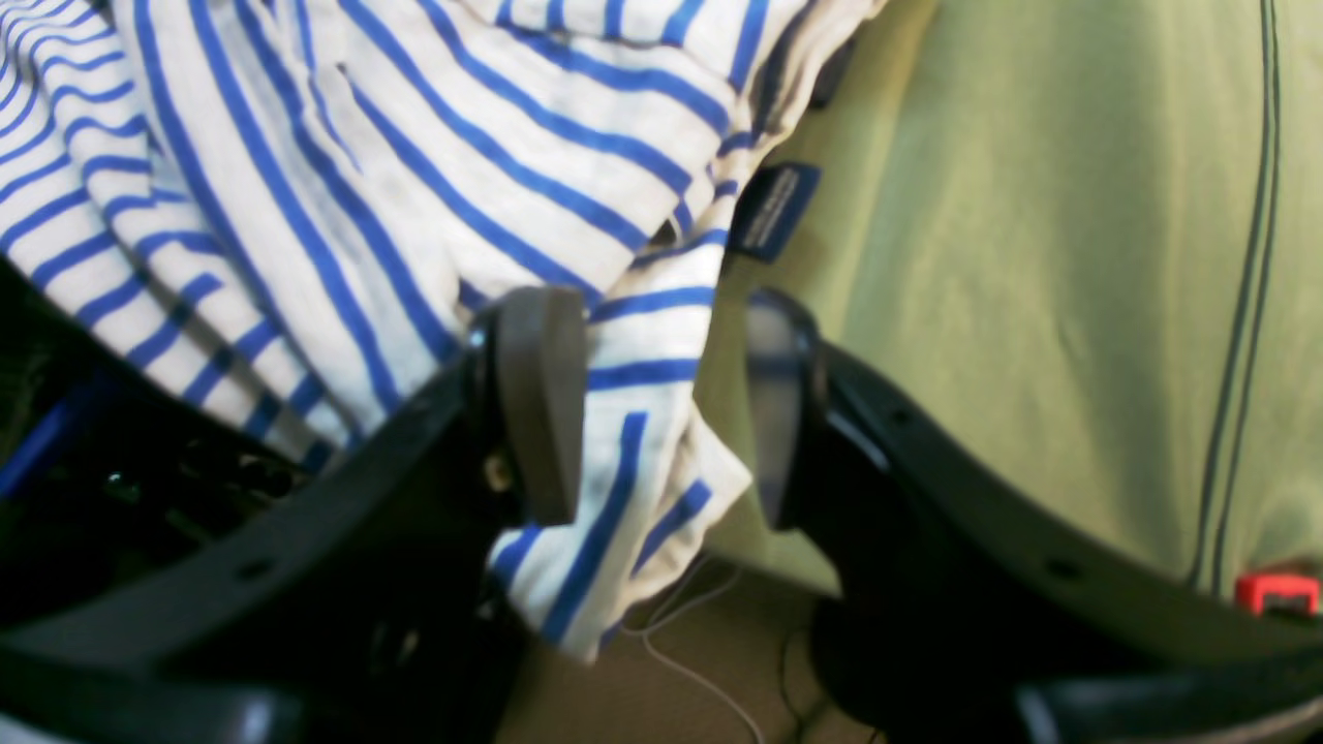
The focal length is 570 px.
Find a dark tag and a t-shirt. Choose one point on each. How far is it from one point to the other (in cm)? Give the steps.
Dark tag: pixel (774, 210), depth ≈ 17.1 cm
T-shirt: pixel (631, 434), depth ≈ 14.1 cm
Difference across the image ≈ 7.7 cm
Depth difference = 17.1 - 14.1 = 3.0 cm
Total distance = √(difference across the image² + depth difference²) = √(7.7² + 3.0²) = 8.3 cm
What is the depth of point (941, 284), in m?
0.178
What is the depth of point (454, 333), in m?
0.141
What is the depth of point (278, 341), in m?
0.152
